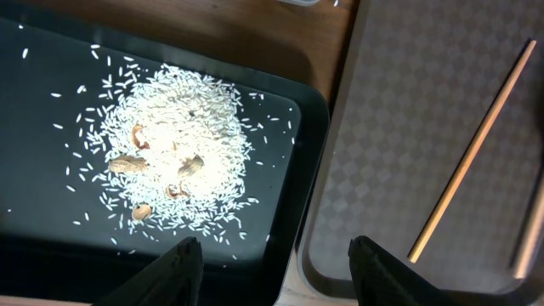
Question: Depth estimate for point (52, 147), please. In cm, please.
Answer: 20

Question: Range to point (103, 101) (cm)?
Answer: 20

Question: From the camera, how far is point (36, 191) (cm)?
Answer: 21

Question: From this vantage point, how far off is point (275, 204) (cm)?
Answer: 24

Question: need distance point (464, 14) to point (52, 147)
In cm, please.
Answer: 36

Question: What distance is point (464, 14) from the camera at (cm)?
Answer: 24

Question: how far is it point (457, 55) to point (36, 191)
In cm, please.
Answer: 37

